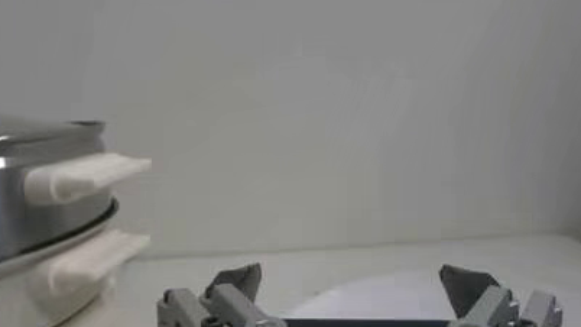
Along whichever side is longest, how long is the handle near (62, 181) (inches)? close to 4in
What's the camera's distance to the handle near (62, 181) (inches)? 12in.
